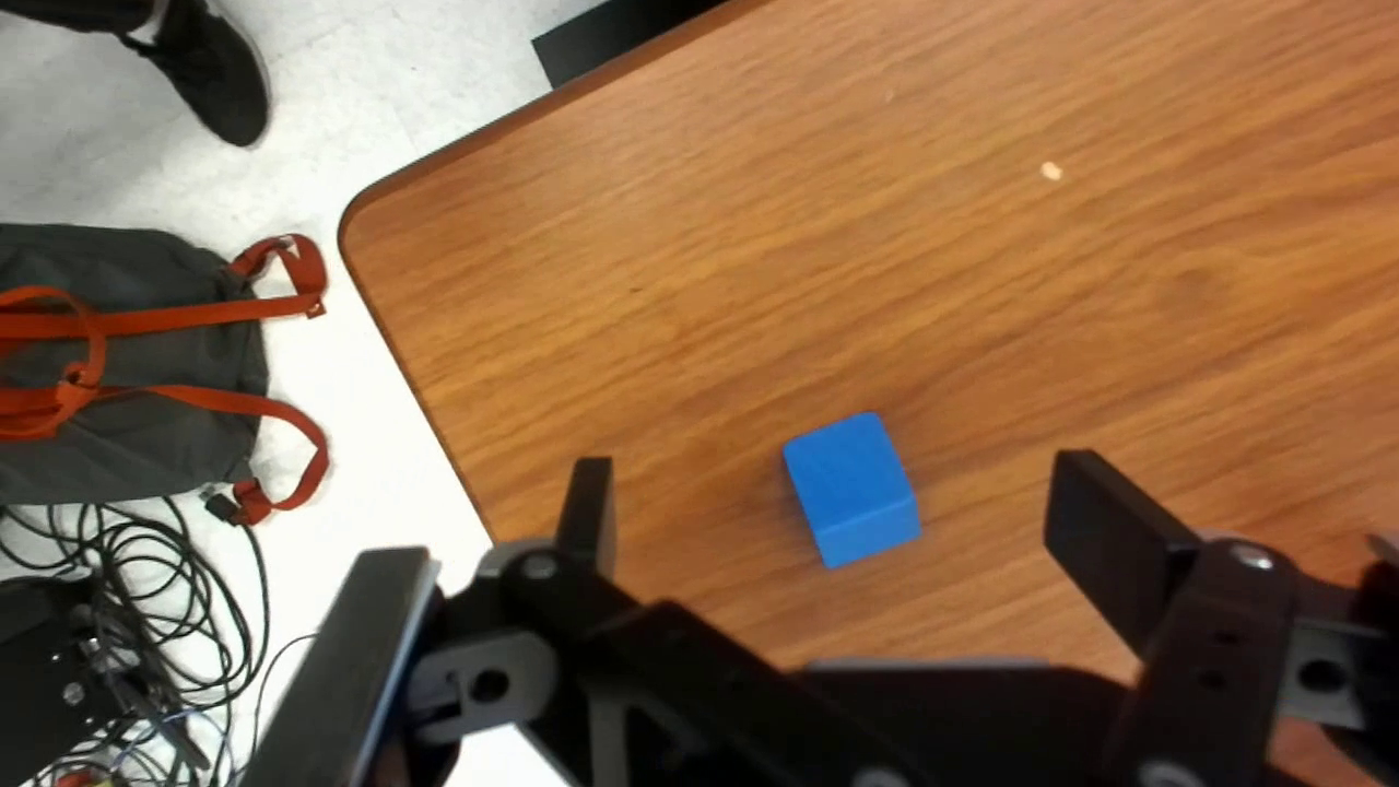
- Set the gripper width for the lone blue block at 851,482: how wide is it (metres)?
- Roughly 0.029 m.
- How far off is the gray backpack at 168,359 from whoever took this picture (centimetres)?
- 90.2 cm.
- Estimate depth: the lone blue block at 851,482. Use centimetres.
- Maybe 21.6 cm.
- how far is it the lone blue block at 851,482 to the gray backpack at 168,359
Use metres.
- 0.938 m
